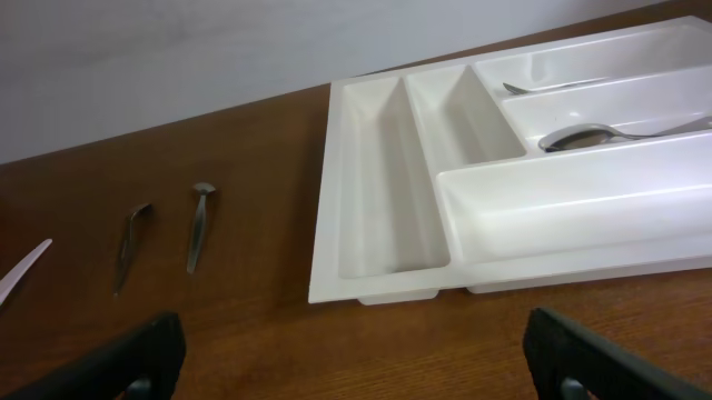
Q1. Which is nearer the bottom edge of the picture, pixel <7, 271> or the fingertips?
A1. the fingertips

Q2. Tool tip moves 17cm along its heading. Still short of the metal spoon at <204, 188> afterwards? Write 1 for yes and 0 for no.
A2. 1

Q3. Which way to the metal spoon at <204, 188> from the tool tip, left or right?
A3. left

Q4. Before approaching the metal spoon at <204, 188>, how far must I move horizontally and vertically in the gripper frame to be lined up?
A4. 17.5cm left, 9.5cm down

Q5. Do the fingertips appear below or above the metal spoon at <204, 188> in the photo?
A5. below

